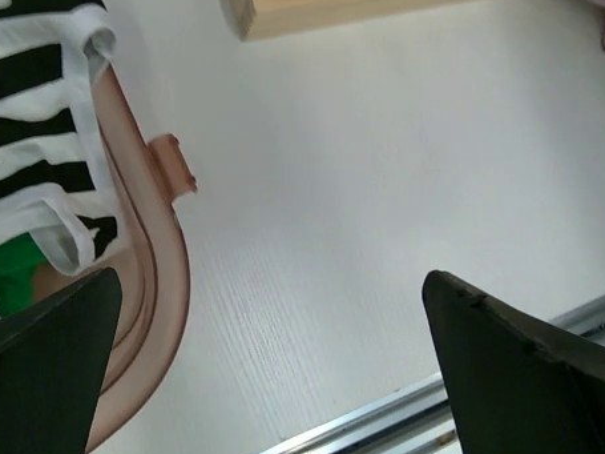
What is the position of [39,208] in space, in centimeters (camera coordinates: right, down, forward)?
(-14.7, -1.0, 28.3)

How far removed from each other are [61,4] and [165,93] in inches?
6.54

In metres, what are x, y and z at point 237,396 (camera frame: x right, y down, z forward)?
(-0.050, 0.129, 0.398)

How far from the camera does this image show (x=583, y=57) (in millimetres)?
548

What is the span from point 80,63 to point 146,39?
0.156 metres

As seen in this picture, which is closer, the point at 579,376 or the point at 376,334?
the point at 579,376

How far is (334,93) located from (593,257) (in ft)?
0.995

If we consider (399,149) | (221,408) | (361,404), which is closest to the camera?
(221,408)

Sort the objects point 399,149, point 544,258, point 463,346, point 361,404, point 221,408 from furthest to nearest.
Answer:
1. point 544,258
2. point 399,149
3. point 361,404
4. point 221,408
5. point 463,346

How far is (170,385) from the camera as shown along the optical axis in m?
0.385

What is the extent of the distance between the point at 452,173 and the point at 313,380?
224mm

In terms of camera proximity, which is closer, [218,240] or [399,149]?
[218,240]

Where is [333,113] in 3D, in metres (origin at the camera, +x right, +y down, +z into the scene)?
(0.027, -0.099, 0.452)

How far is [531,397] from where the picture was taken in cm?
9.0

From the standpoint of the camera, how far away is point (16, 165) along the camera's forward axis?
289 millimetres

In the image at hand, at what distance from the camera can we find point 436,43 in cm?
49.5

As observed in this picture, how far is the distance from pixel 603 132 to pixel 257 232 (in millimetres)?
384

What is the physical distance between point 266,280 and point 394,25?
0.875ft

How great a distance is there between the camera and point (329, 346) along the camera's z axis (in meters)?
0.425

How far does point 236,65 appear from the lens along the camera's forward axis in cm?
43.2

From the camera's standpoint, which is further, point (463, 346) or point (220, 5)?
point (220, 5)

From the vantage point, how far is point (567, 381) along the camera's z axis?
0.078 metres

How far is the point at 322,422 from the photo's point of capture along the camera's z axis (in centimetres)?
41.6
